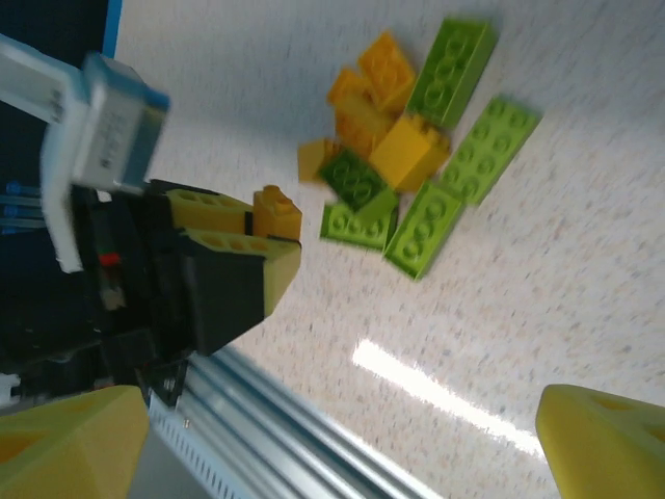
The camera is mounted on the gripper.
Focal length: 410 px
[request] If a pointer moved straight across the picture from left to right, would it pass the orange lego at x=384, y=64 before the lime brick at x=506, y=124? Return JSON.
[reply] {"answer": "yes"}
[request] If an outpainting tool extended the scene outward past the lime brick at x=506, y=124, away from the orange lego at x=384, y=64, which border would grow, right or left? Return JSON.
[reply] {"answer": "right"}
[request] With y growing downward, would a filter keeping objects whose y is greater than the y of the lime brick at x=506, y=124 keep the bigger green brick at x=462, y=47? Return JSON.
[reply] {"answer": "no"}
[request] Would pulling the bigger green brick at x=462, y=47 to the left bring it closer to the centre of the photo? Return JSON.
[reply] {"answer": "yes"}
